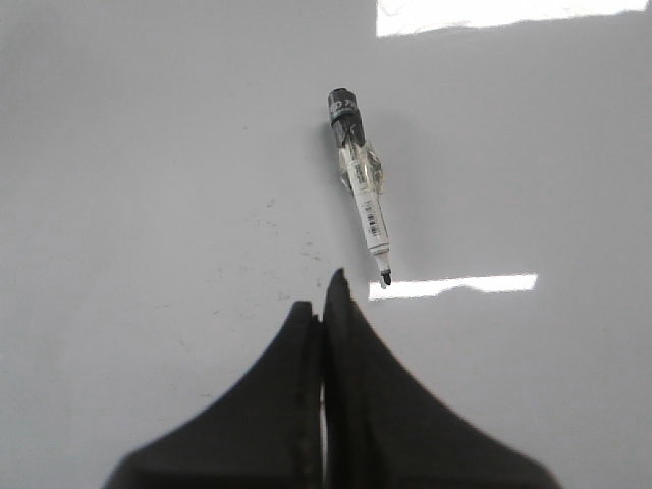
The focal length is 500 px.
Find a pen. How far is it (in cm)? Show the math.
Pixel: (361, 170)
Edges: (333, 89), (389, 254)
Size in the image = √((389 − 333)² + (254 − 89)²) = 174 px
Actual size ≈ 11.8 cm
Depth = focal length × actual size / size in the image = 500 × 11.8 / 174 = 33.9 cm
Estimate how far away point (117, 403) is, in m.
0.33
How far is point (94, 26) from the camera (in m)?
0.39
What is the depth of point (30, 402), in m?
0.33
